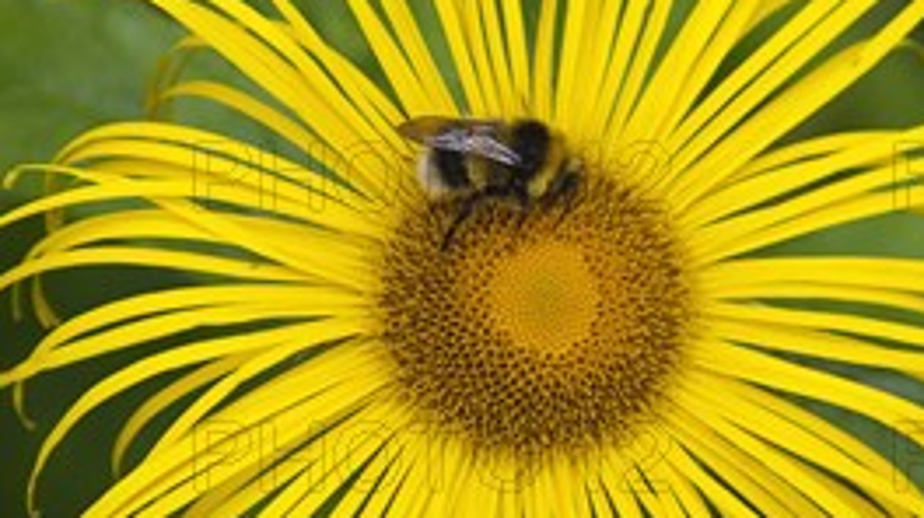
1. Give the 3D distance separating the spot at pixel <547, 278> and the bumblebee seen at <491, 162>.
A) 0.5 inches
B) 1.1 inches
A) 0.5 inches
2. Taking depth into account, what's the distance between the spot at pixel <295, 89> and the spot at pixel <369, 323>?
0.9 inches
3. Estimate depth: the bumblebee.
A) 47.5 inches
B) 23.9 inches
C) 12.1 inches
C) 12.1 inches
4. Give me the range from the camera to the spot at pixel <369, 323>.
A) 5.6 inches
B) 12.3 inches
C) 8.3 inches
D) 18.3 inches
B) 12.3 inches
